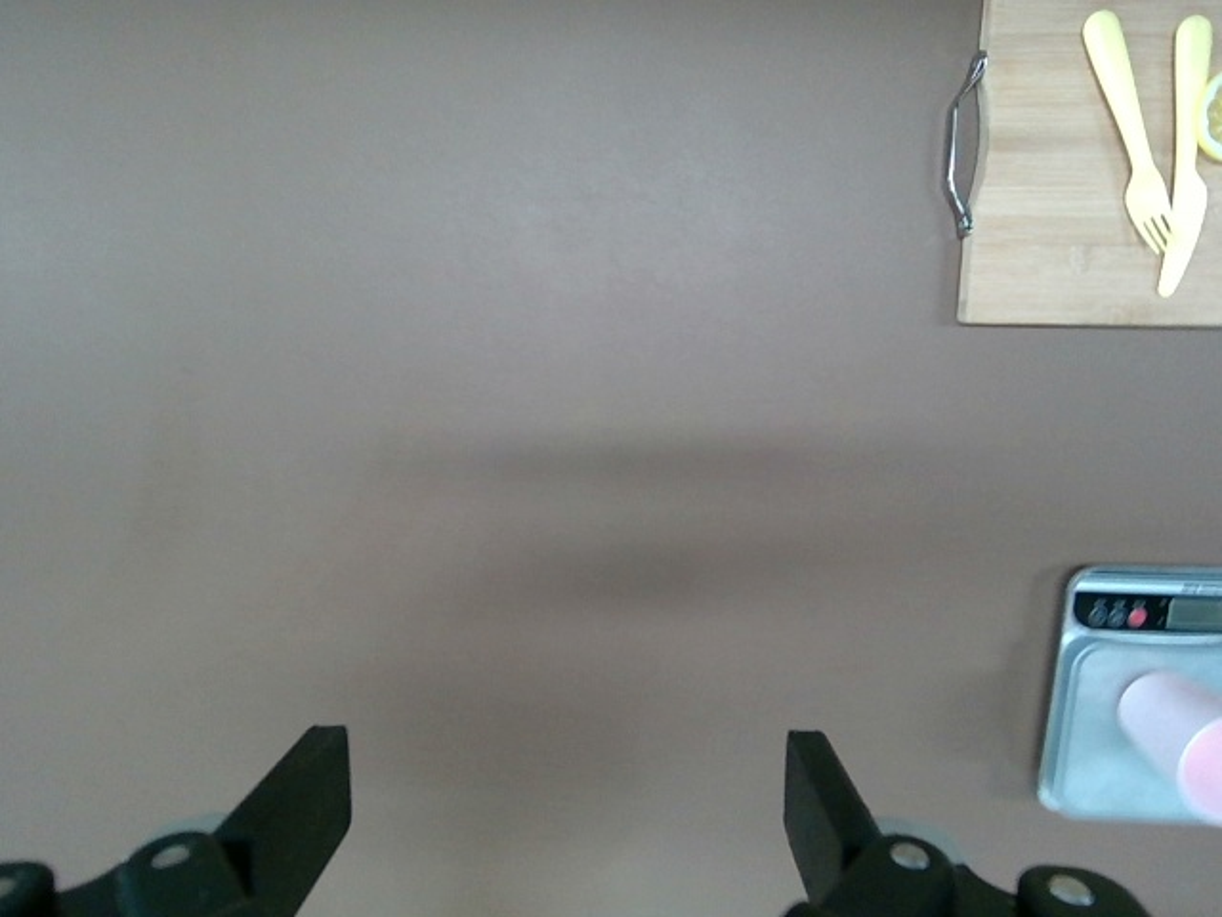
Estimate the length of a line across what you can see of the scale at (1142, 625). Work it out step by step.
Actual span ~ 19.8 cm
Edge pixels: (1130, 568), (1130, 818)
Apparent span = 818 - 568 = 250 px
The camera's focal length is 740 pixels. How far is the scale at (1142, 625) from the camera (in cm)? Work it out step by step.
Depth = focal length * actual span / apparent span = 740 * 19.8 / 250 = 58.6 cm
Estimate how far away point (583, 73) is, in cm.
50.5
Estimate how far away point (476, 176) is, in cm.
52.1
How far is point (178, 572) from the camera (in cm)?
58.8
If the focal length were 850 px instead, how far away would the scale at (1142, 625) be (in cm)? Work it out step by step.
Depth = focal length * actual span / apparent span = 850 * 19.8 / 250 = 67.3 cm
